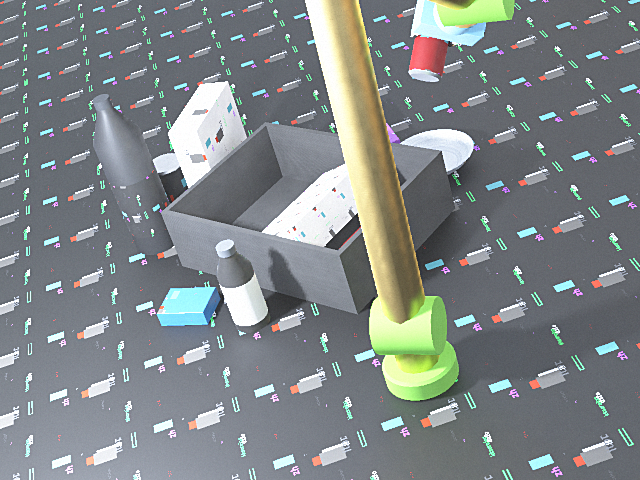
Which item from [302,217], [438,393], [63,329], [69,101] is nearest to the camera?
[438,393]

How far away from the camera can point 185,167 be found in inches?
87.01

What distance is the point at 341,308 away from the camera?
195.1 centimetres

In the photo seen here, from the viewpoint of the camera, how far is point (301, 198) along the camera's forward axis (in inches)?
83.79

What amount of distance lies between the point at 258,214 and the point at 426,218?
14.19 inches

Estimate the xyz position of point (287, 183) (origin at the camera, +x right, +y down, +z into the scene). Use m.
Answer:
(-0.062, -0.108, 2.310)

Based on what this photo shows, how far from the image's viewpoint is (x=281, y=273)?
6.548 ft

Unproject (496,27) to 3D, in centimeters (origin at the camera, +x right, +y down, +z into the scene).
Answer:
(38.2, -46.0, 261.6)

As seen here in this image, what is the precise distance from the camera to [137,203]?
7.113 ft

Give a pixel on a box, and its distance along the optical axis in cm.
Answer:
(188, 306), 202.3 cm

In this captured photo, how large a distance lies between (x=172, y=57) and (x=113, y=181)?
0.850 meters

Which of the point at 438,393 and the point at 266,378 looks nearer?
the point at 438,393

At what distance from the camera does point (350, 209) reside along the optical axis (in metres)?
2.033

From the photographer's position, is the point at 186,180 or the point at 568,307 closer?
the point at 568,307

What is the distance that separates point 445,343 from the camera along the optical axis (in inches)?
68.15

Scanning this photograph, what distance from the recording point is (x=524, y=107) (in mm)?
2316

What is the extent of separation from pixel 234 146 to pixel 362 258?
48.9cm

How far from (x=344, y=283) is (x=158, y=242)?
0.464 metres
